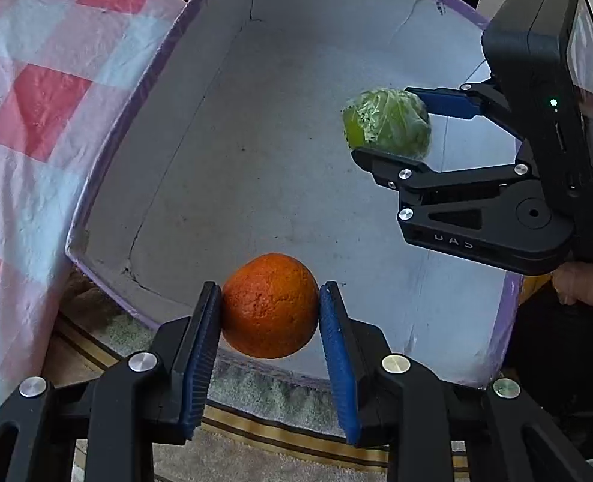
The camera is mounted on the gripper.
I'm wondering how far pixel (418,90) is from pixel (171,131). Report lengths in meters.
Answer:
0.181 meters
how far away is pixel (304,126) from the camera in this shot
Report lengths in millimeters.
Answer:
322 millimeters
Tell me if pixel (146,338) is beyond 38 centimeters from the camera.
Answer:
no
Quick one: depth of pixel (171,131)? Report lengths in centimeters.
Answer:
25.7 centimeters
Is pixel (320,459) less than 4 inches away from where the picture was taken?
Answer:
no
